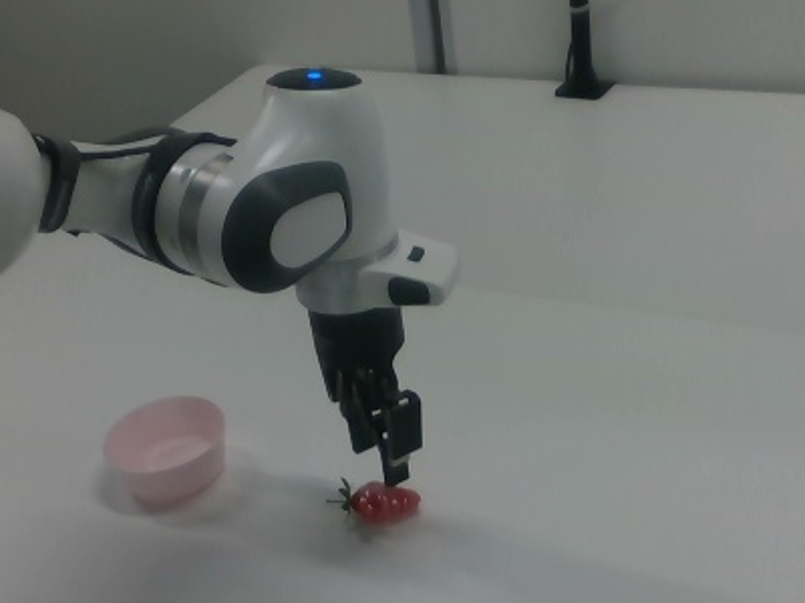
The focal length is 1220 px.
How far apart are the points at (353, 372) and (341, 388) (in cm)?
3.0
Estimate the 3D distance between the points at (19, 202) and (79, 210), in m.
0.18
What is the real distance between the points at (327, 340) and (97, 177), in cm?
22.1
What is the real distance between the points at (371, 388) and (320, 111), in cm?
24.0
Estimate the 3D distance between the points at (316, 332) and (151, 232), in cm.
16.7
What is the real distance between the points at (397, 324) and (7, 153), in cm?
38.6
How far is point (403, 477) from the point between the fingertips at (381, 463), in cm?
4.3
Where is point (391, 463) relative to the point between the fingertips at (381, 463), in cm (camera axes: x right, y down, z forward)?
0.9, -0.5, -4.5
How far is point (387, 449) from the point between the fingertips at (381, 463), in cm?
6.2
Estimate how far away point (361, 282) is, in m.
0.92
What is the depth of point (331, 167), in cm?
85.9
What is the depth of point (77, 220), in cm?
85.1
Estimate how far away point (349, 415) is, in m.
1.07
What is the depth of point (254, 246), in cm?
82.2
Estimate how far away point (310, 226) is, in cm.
84.5
